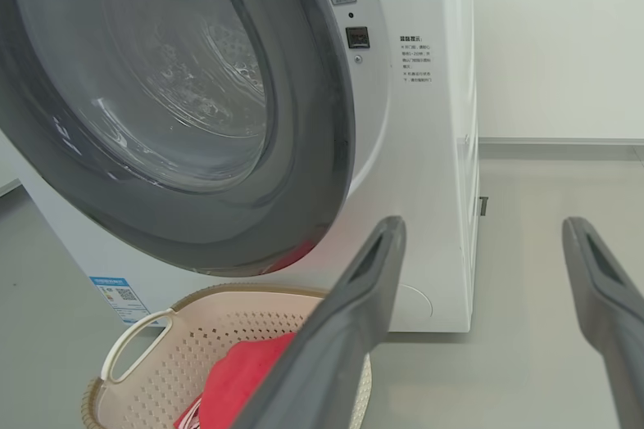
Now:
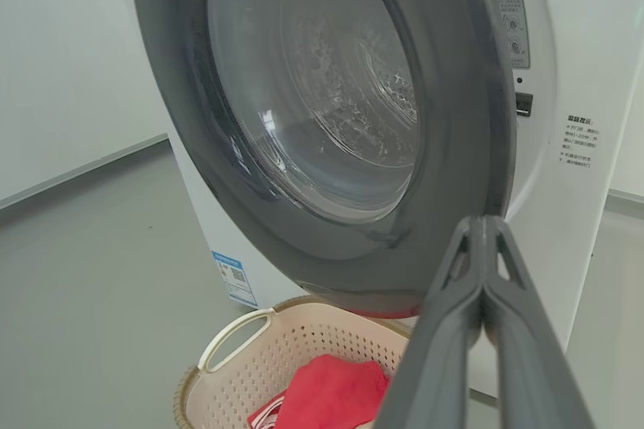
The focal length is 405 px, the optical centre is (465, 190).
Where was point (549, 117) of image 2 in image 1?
[385, 43]
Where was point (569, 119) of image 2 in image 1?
[401, 39]
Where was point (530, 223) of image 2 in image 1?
[396, 152]
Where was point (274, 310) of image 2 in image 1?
[173, 310]
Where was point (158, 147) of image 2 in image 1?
[4, 203]
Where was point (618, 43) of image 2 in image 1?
out of view
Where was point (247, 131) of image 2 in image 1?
[93, 130]
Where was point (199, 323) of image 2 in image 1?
[97, 359]
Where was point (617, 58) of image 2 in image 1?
out of view
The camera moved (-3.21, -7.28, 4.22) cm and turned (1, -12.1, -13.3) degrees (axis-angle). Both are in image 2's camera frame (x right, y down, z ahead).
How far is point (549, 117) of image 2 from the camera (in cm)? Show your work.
In image 1: (385, 43)
Lens distortion: small
Corrected for the turn = (385, 43) rotated by (-1, 12.1, 13.3) degrees = (505, 48)
Parallax in y = 48 - 117 = -69 px
Pixels from centre = 48 - 190 = -142 px
Depth = (focal length * move down - pixels from centre * move ahead) / parallax = (405 * (-7.28) - (-142) * 4.22) / (-69) = (-2948.4 - (-599.24)) / (-69) = -2349.16 / (-69) = 34.0 cm
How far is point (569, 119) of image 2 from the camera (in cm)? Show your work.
In image 1: (401, 39)
Lens distortion: small
Corrected for the turn = (401, 39) rotated by (-1, 12.1, 13.3) degrees = (522, 47)
Parallax in y = 47 - 119 = -72 px
Pixels from centre = 47 - 190 = -143 px
Depth = (focal length * move down - pixels from centre * move ahead) / parallax = (405 * (-7.28) - (-143) * 4.22) / (-72) = (-2948.4 - (-603.46)) / (-72) = -2344.94 / (-72) = 32.6 cm
